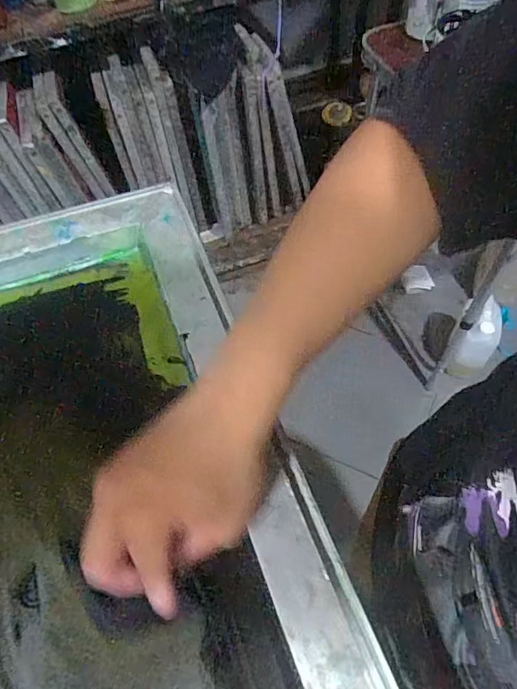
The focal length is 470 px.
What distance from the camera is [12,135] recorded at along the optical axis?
106.2cm

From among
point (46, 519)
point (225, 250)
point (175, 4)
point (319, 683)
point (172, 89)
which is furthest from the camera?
point (225, 250)

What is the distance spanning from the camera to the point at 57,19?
40.65 inches

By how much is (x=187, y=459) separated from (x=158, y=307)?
167 mm

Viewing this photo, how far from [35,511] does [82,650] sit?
81 millimetres

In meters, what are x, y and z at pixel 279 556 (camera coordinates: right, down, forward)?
(0.011, 0.110, 0.247)

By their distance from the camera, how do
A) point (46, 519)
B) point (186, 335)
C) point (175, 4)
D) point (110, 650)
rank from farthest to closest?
point (175, 4)
point (186, 335)
point (46, 519)
point (110, 650)

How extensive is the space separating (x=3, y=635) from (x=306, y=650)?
0.525ft

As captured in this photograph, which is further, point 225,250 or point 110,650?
point 225,250

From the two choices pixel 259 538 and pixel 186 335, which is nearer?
pixel 259 538

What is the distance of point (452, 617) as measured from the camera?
0.28m

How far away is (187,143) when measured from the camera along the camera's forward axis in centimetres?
129.4

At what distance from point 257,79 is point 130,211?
0.98 m

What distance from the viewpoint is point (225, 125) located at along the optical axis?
123.7cm

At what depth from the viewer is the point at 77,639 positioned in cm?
25.0

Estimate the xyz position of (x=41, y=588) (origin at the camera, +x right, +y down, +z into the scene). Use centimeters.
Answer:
(-12.0, 13.4, 26.4)

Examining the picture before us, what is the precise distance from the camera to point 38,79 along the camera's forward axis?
1070 mm

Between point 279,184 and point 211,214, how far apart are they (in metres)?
0.23

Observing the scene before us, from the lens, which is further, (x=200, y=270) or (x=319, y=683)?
(x=200, y=270)

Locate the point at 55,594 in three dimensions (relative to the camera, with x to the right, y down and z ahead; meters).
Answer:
(-0.111, 0.136, 0.262)

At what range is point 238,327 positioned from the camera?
0.27 meters

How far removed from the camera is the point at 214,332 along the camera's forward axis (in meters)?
0.32

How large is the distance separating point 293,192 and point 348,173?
129.7 centimetres
